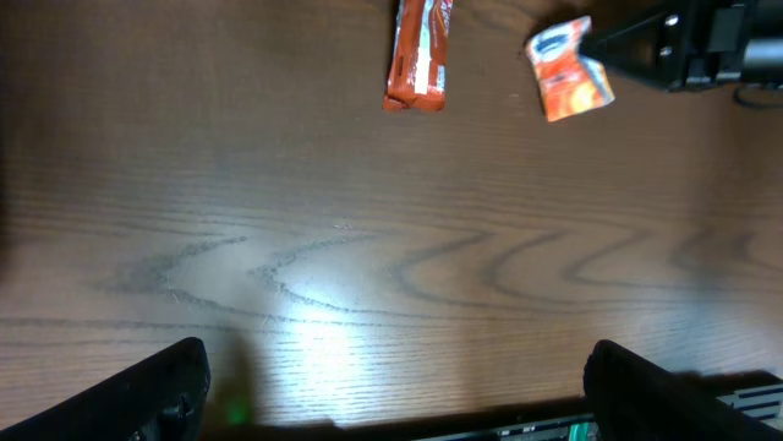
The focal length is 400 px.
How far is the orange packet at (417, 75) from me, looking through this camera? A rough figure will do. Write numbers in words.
thirty-one centimetres

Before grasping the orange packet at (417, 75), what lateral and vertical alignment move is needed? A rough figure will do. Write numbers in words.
right two centimetres, then up four centimetres

